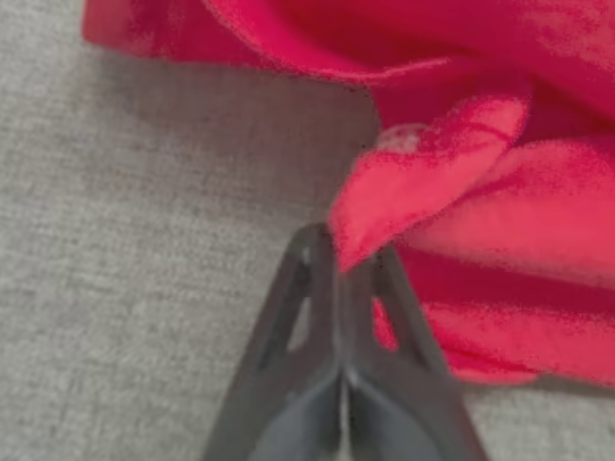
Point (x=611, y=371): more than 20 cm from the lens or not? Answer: No
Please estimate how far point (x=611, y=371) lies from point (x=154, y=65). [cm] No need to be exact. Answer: Around 10 cm
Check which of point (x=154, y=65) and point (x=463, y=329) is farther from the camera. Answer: Point (x=154, y=65)
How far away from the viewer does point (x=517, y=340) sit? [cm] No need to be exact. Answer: Around 13 cm
